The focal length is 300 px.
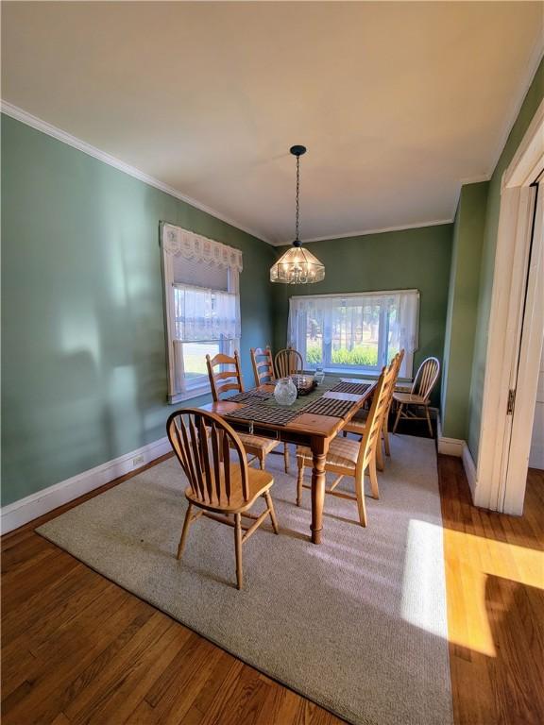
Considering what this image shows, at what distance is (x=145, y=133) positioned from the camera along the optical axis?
2027mm

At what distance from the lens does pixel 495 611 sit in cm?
136

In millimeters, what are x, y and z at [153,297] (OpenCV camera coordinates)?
(-1113, -608, 2795)

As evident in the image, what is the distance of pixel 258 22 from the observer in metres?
1.27

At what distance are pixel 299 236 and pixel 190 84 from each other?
292cm

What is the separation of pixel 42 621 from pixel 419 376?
413cm

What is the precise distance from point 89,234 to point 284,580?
104 inches

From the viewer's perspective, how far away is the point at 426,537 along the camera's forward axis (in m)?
1.82

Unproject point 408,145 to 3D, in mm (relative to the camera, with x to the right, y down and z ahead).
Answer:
(994, -1579, 2168)

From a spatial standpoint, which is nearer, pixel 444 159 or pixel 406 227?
pixel 444 159

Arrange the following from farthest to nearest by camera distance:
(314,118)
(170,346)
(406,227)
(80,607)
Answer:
(406,227)
(170,346)
(314,118)
(80,607)

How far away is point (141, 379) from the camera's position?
273 cm

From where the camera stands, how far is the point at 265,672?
1.13m

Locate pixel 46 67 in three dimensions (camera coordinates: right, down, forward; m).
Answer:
(-1.14, -1.50, 1.51)

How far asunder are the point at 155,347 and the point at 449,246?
3677 millimetres

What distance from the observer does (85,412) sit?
2291 millimetres

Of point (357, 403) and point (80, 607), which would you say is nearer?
point (80, 607)

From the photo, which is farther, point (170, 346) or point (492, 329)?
point (170, 346)

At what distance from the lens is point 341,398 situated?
2305 millimetres

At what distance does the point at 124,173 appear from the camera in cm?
247

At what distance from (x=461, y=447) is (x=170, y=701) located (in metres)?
2.86

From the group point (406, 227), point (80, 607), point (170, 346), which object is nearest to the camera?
point (80, 607)

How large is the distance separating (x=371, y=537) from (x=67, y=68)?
307 centimetres
